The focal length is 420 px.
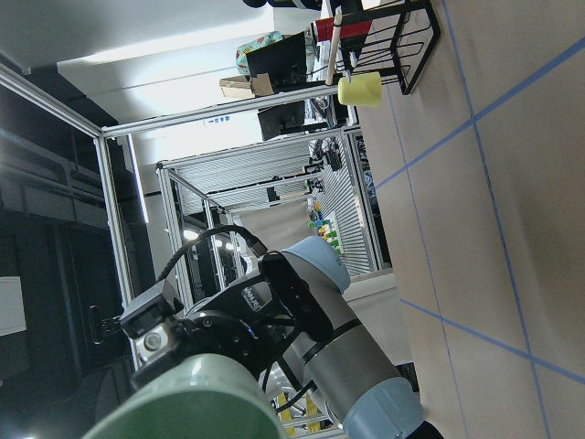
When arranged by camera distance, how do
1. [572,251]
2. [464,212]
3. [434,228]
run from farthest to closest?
[434,228] → [464,212] → [572,251]

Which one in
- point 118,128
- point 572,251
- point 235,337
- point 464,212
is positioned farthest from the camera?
point 118,128

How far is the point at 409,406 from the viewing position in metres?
0.396

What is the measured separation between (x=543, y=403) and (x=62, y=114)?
56.91 inches

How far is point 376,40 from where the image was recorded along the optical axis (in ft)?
3.678

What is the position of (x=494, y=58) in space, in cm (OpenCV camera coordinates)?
(28.9, -22.7, 60.2)

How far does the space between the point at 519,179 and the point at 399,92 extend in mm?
493

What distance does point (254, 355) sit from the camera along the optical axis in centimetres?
39.0

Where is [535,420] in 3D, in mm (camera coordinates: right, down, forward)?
(404, 337, 699)

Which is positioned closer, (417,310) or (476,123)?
(476,123)

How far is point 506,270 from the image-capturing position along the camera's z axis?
698 millimetres

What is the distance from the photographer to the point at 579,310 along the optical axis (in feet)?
1.759

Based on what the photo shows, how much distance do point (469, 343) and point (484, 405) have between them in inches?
5.12

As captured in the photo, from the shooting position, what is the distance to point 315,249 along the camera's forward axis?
1.623 feet

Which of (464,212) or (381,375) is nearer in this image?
(381,375)

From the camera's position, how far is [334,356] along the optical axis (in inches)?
16.13

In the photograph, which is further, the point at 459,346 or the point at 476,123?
the point at 459,346

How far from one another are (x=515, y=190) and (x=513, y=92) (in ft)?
0.464

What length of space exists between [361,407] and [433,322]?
815 mm

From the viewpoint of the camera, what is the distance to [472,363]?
922 mm

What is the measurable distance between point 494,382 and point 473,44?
2.072 ft

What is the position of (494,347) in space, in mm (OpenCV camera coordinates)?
(383, 246, 796)

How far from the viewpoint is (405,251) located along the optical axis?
1282 millimetres
